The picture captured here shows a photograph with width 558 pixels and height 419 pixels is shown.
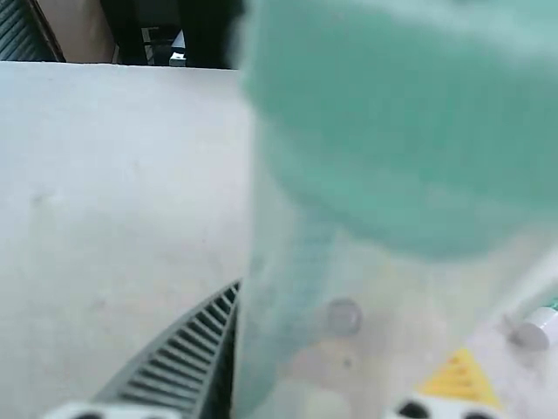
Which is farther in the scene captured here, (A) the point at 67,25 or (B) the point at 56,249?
(A) the point at 67,25

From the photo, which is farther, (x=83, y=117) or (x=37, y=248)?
(x=83, y=117)

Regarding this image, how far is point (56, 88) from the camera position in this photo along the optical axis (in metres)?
0.40

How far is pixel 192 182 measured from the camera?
1.063 feet

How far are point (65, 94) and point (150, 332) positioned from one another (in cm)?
27.9

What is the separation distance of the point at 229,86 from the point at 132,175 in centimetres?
16.2

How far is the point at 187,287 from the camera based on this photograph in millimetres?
256

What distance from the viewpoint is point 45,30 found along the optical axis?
0.88m

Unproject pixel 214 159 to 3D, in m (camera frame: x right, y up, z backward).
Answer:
(-0.056, 0.044, -0.345)

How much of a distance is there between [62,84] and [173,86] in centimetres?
11.0

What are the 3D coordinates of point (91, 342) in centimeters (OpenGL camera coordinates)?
(-10.8, -7.6, -22.7)

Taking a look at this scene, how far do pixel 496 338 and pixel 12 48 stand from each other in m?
1.00

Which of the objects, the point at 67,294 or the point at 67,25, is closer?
the point at 67,294

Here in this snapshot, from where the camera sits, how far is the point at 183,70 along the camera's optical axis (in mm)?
440

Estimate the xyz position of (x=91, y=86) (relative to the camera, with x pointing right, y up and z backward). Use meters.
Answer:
(-0.192, 0.126, -0.405)

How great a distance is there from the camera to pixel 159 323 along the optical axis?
0.24 meters

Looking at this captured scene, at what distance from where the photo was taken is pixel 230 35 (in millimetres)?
592

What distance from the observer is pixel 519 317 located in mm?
255

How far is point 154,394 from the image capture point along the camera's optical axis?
0.260ft

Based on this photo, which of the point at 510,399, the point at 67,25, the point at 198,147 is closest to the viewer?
the point at 510,399

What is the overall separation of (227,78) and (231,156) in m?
0.13

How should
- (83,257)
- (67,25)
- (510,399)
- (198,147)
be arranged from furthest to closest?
(67,25)
(198,147)
(83,257)
(510,399)

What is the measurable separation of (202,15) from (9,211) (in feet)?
1.36
